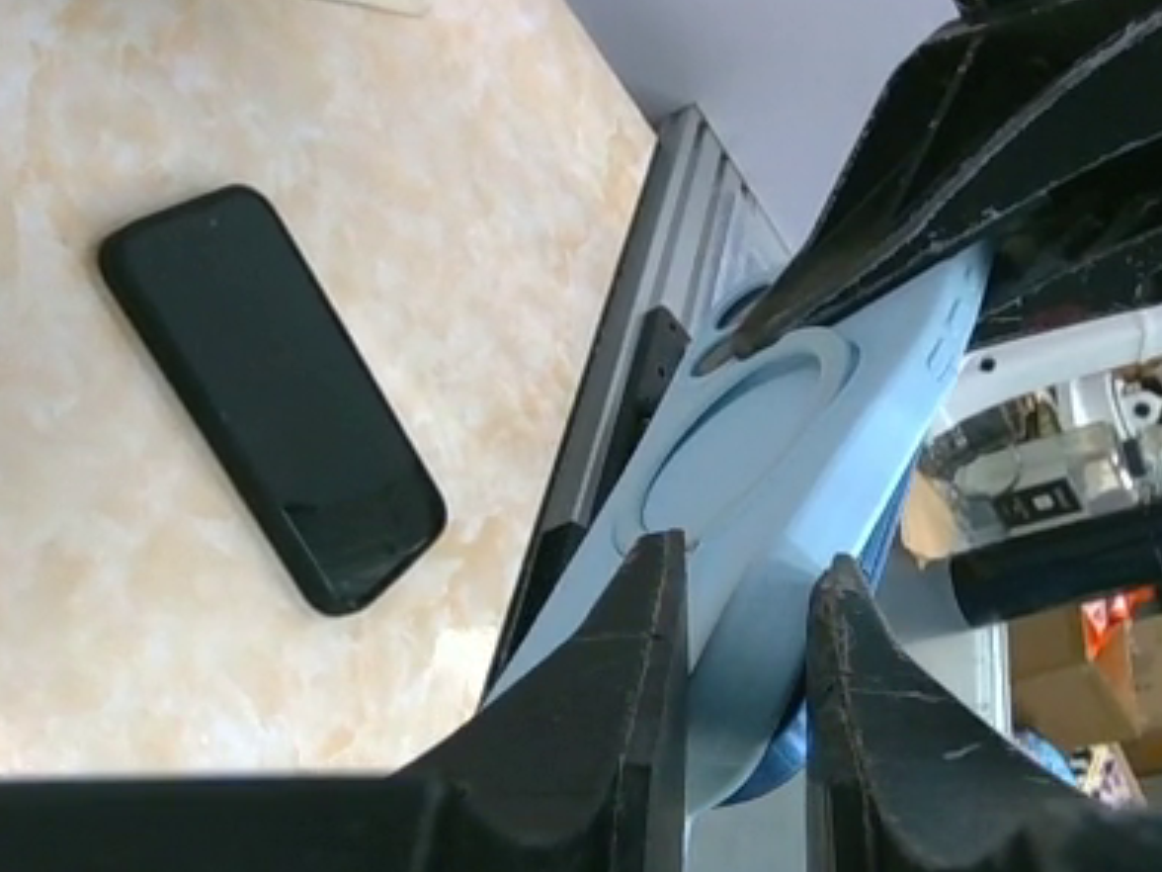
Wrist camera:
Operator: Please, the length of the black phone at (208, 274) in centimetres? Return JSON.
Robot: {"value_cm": 15.2}
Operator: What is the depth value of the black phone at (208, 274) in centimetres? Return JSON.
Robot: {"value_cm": 39.3}
